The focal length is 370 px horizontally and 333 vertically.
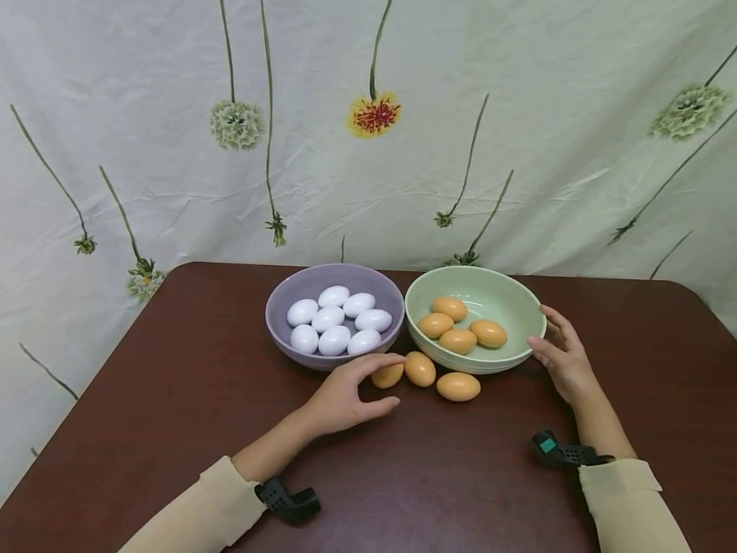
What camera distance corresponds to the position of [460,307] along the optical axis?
61.5cm

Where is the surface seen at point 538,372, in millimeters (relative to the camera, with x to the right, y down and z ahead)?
(256, 160, 560)

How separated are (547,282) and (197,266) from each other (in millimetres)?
706

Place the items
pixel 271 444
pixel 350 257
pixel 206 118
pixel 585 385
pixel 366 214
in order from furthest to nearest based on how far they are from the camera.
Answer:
pixel 350 257
pixel 366 214
pixel 206 118
pixel 585 385
pixel 271 444

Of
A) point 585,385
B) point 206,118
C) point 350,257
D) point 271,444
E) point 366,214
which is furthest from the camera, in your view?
point 350,257

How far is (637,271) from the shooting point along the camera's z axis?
2.326 feet

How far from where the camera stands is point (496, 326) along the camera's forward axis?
581 mm

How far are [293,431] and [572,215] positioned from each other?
22.09 inches

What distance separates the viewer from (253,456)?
38.6cm

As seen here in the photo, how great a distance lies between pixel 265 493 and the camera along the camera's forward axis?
383mm

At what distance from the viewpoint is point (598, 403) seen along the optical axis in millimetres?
459

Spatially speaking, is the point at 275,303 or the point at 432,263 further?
the point at 432,263

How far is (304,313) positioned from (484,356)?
0.954 ft

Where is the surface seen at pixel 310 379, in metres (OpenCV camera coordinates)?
(-0.089, 0.174, 0.561)

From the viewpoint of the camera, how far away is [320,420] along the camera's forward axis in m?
0.404

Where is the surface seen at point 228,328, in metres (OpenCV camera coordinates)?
(-0.242, 0.099, 0.640)

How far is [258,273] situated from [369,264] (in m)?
0.228

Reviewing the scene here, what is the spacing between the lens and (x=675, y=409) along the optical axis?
2.079 feet

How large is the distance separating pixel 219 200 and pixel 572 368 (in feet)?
1.987

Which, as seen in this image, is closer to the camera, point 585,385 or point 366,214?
point 585,385

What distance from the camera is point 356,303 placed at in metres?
0.611

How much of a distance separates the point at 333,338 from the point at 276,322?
0.092m
